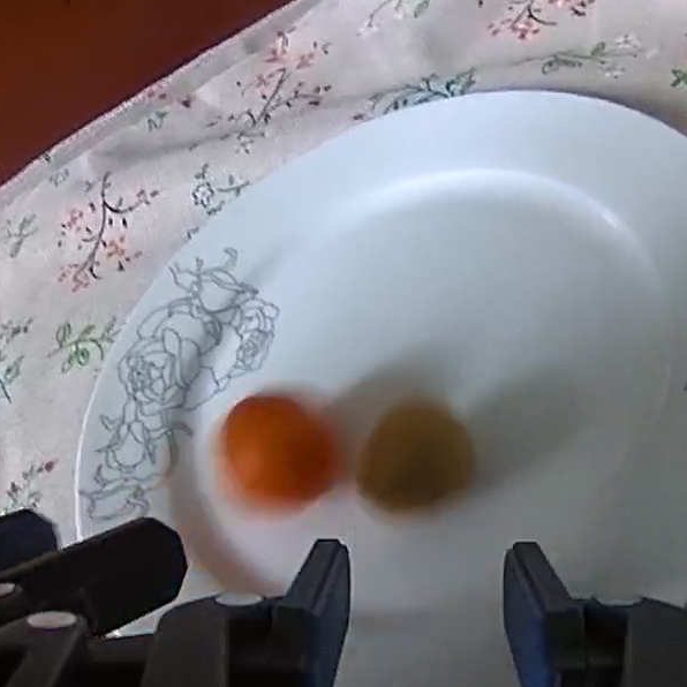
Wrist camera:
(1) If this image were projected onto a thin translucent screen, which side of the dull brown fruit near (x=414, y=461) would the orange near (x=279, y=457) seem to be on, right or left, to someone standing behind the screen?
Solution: Right
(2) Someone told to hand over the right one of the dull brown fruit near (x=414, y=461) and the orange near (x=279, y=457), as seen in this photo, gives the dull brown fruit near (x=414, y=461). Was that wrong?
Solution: No
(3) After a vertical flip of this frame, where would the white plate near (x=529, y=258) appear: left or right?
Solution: Right
